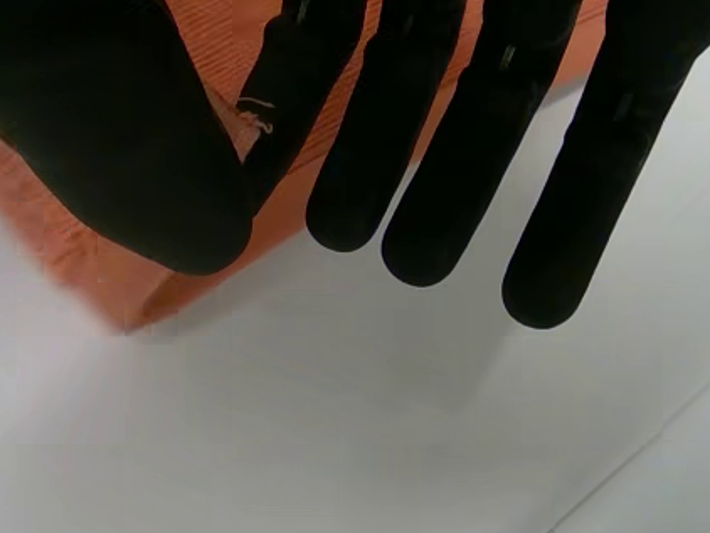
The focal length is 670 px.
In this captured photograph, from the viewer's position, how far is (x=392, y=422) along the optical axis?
7.07 inches

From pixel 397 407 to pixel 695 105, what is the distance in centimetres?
14.7

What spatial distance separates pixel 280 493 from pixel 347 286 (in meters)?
0.06

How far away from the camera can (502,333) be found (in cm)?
18.9

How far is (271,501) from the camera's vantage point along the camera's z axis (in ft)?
0.55

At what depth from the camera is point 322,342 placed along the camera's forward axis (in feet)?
0.59

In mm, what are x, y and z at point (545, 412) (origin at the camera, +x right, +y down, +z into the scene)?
(54, 42, 188)

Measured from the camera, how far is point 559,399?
189mm

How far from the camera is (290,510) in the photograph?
0.17 meters

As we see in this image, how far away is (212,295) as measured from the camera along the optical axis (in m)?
0.18

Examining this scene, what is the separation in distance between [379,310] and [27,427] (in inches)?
3.82

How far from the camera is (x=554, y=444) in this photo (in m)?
0.19

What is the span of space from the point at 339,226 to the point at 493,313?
8.0 centimetres

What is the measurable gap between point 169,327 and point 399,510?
7.8 cm

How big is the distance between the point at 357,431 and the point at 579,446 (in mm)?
65

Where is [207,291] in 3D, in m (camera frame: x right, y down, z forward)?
(-0.039, 0.007, 0.176)

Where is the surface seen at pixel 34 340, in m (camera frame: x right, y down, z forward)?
(-0.084, 0.019, 0.170)

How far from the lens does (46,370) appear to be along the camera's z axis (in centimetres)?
16.9
